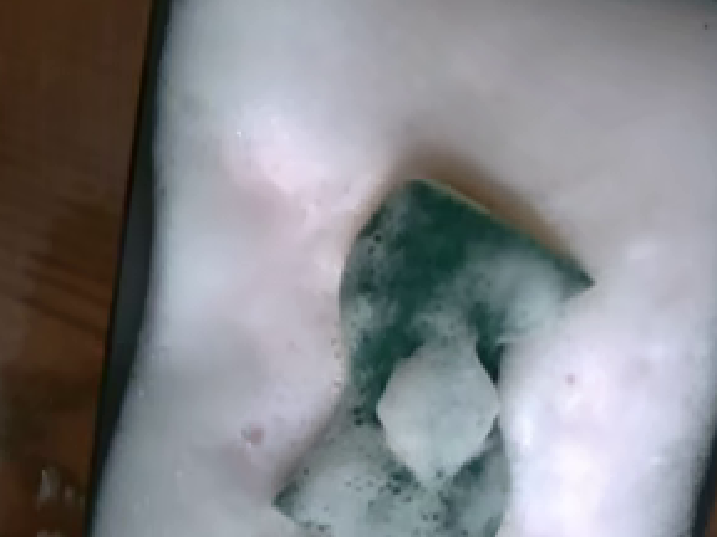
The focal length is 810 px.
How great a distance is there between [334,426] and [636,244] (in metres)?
0.10

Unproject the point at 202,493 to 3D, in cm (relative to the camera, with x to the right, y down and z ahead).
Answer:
(-4.6, 6.8, 24.8)

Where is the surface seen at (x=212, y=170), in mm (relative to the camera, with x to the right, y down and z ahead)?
(-41, -28, 240)

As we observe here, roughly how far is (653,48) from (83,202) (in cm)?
18.5

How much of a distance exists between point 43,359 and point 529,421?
0.531 feet

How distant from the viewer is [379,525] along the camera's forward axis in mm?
249

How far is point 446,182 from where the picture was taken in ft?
0.79

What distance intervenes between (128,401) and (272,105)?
0.10 metres

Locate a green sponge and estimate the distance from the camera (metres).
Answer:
(431,381), 0.245 metres

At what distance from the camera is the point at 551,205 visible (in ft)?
0.78

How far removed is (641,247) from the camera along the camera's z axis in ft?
0.77

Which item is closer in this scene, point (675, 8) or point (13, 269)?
point (675, 8)

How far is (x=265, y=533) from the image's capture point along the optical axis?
0.817 feet

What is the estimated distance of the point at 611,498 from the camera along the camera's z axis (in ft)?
0.79

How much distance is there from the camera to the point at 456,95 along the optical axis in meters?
0.24

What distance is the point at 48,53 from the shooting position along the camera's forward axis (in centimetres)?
27.3

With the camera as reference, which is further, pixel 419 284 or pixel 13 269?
pixel 13 269
